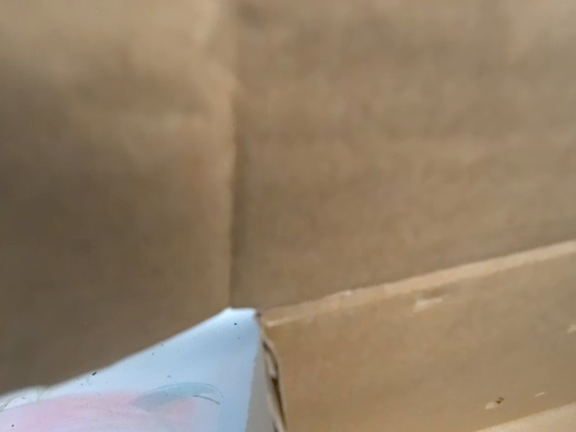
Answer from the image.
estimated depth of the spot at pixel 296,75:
51 mm.
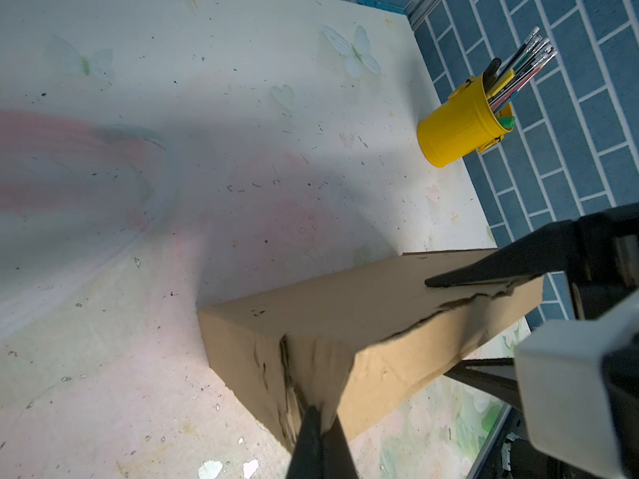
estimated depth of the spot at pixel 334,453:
66 mm.
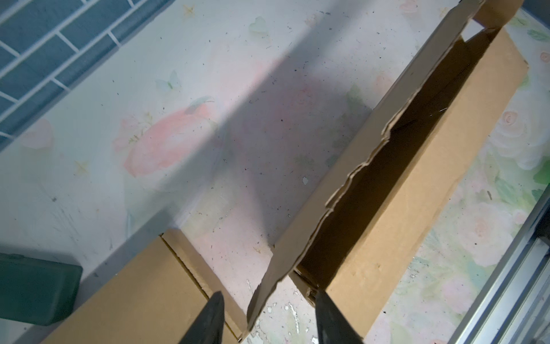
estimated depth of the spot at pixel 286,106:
341 mm.
